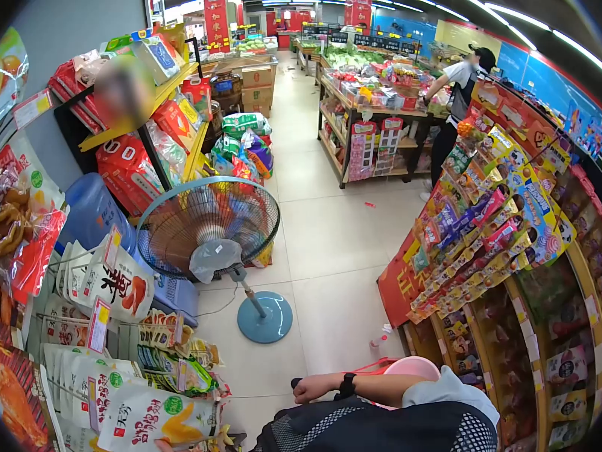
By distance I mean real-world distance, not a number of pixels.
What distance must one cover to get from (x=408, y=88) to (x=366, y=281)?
178.5cm

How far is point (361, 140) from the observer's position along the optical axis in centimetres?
184.4

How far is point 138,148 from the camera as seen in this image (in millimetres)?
883

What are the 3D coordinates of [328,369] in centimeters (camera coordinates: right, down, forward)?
(16.9, 88.1, 122.3)

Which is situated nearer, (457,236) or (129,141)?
(457,236)

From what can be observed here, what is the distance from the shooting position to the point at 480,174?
0.580 metres

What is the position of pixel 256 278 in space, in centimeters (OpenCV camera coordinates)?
(-32.5, 38.5, 163.7)

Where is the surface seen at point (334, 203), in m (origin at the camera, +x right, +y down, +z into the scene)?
(0.326, -0.215, 2.221)

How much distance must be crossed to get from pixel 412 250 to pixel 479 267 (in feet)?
1.800

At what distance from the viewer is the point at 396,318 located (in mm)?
1404

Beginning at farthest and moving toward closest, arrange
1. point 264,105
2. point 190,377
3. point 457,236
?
point 264,105
point 457,236
point 190,377

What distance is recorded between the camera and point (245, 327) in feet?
4.501

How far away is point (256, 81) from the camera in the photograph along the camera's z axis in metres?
2.850

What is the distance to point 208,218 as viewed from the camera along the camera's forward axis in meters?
0.621

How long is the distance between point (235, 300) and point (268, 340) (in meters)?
0.354

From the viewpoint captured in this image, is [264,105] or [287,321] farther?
[264,105]

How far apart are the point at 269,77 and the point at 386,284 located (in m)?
2.954

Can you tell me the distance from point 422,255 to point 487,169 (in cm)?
56.4

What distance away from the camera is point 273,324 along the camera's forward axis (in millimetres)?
1425

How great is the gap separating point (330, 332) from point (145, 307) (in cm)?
116.9

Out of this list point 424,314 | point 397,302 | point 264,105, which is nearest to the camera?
point 424,314

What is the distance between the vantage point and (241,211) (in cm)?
159.5

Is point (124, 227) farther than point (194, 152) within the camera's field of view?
No
